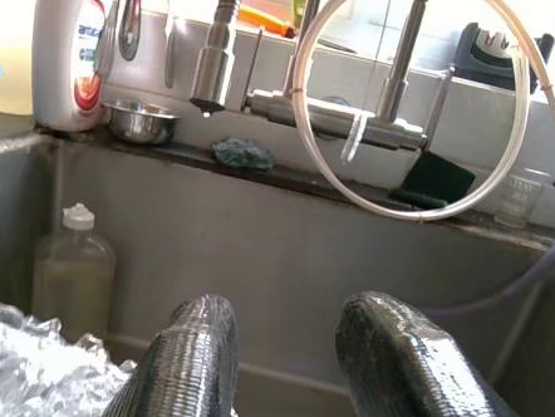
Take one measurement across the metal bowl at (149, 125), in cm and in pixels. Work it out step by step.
True span ≈ 6.4 cm
Edges: (110, 117), (172, 130)
Apparent span = √((172 - 110)² + (130 - 117)²) = 63 px
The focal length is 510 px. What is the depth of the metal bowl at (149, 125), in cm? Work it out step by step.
Distance from the camera = focal length · true span / apparent span = 510 · 6.4 / 63 = 51.8 cm
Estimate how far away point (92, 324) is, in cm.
55.1
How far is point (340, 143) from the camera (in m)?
0.525
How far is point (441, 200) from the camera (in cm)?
54.4
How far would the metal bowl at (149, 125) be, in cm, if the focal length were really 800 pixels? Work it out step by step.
Distance from the camera = focal length · true span / apparent span = 800 · 6.4 / 63 = 81.3 cm
